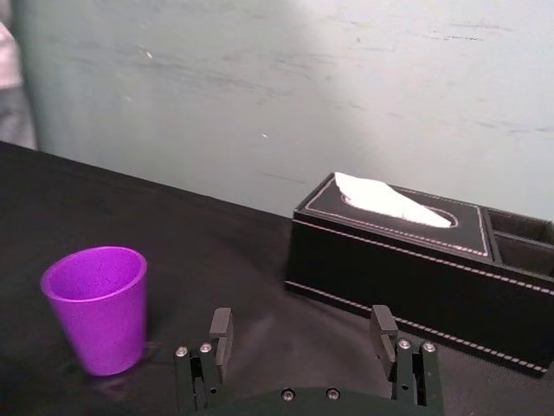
At its longest, the purple cup at (98, 307) measures roughly 9.7 centimetres.
Of the purple cup at (98, 307) and the black tissue box at (415, 261), the more remote from the camera is the black tissue box.
